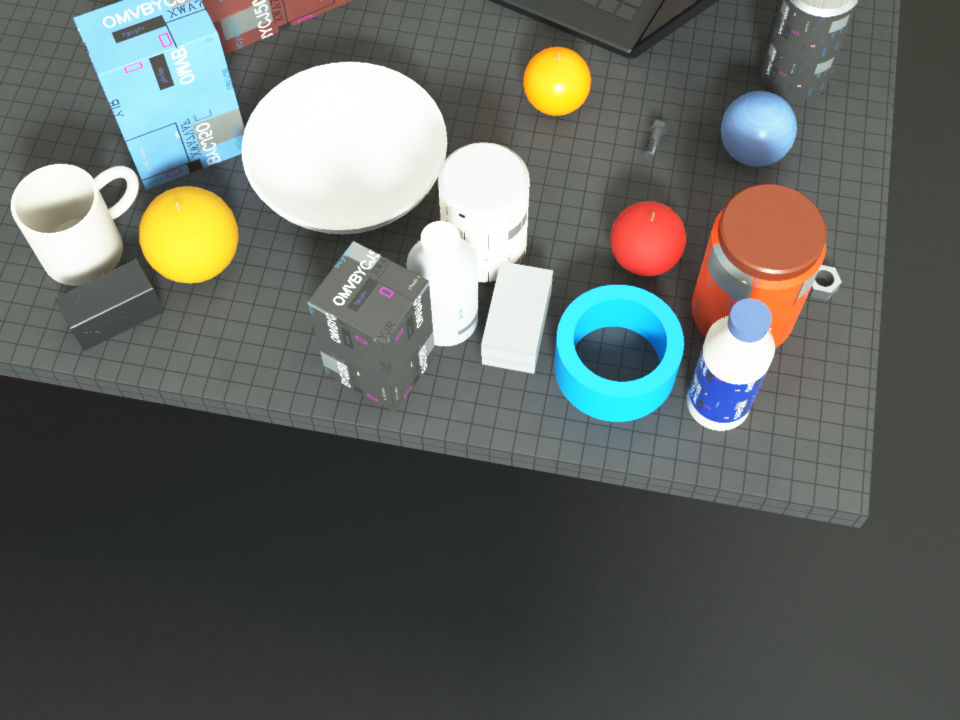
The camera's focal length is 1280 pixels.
Prompt: Is the bowl at (344, 147) at less than 2m from the camera? Reply YES or NO.
Response: YES

Prompt: I want to know how far the point at (126, 579) is from the camera.
Response: 1.95m

Prompt: Is distance camera to the mug at (65, 207) smaller than 0.7m? Reply YES or NO.
Response: NO

Prompt: I'd like the distance from the camera to the bottle at (732, 366).
Response: 0.96m

Prompt: closer to camera: the point at (151, 648) or the point at (262, 31)?
Response: The point at (262, 31)

Prompt: the point at (399, 117) vs the point at (667, 499), which is further away
Response: The point at (667, 499)

